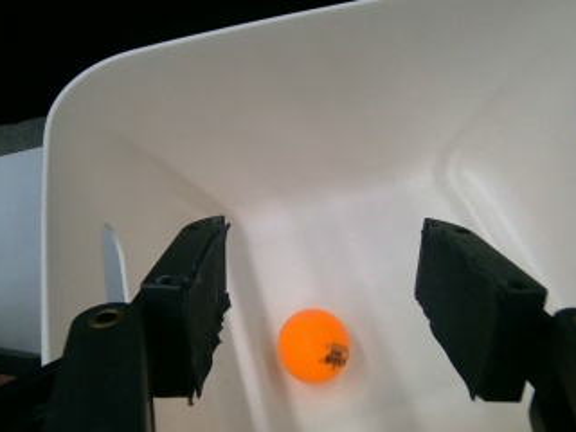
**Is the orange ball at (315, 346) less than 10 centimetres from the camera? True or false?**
False

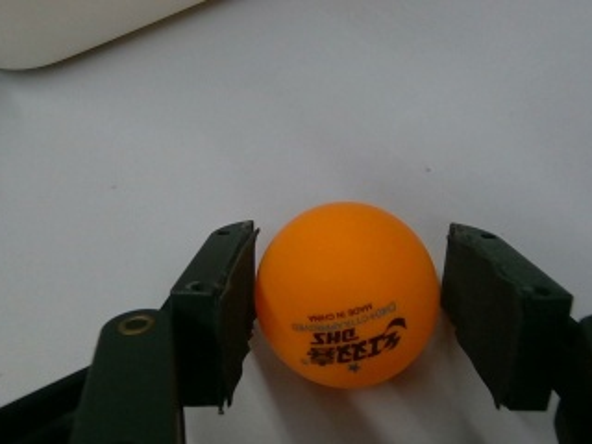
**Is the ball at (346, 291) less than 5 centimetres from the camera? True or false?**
False

